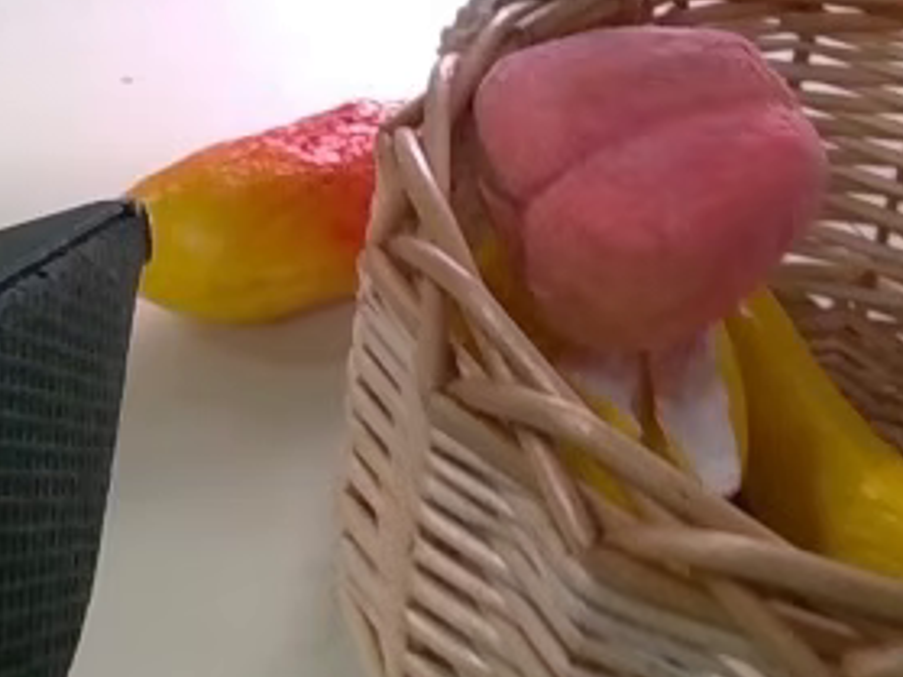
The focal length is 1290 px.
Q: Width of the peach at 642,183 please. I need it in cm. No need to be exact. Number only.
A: 7
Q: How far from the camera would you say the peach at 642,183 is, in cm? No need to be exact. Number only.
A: 23
